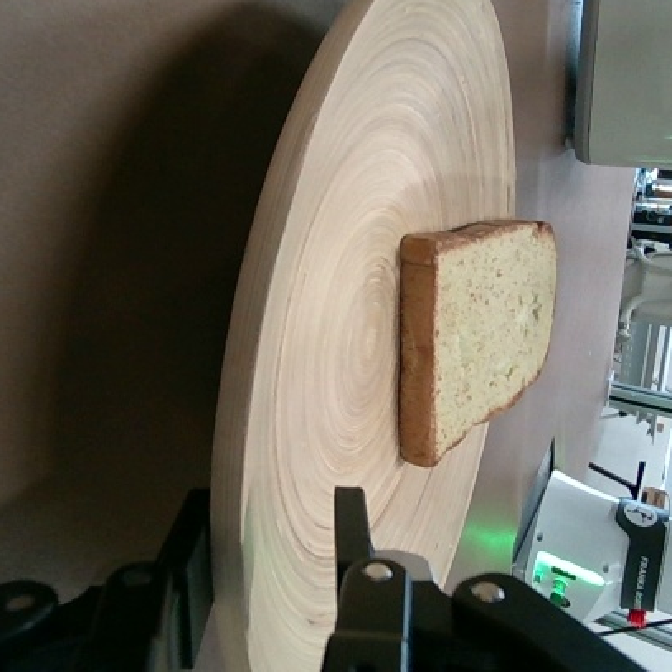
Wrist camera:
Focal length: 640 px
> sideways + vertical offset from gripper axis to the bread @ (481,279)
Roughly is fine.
Right: 9cm, up: 5cm
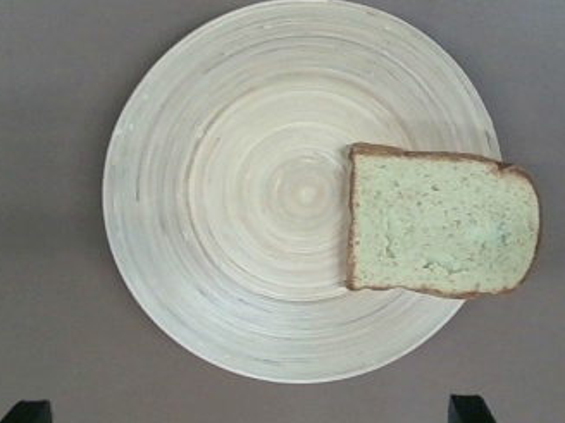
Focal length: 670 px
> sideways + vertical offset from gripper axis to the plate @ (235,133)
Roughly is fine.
Left: 4cm, up: 5cm
